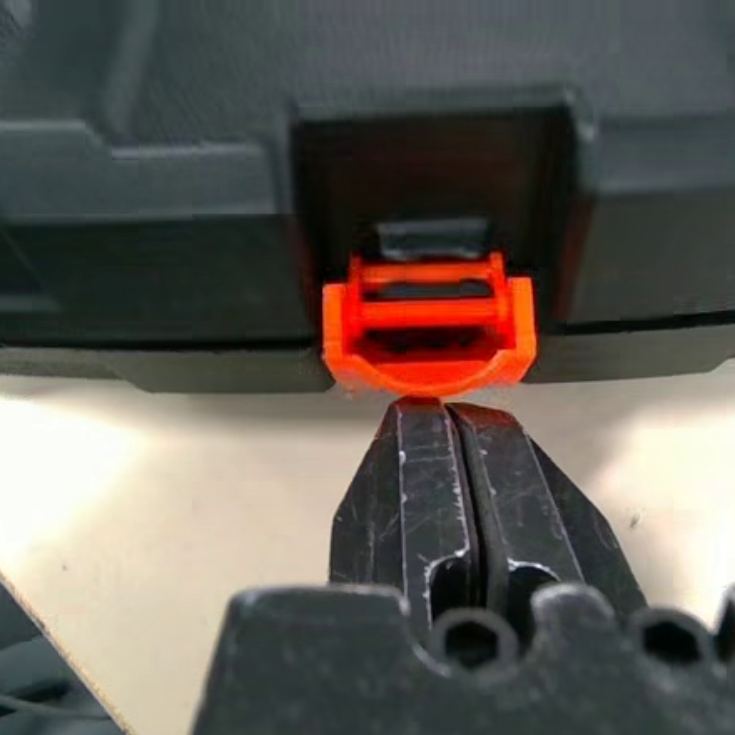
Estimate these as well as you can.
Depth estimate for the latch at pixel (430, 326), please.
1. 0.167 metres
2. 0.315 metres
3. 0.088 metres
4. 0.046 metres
3
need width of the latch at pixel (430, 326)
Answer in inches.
0.7 inches.
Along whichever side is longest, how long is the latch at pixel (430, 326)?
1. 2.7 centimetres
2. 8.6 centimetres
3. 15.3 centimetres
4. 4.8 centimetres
1
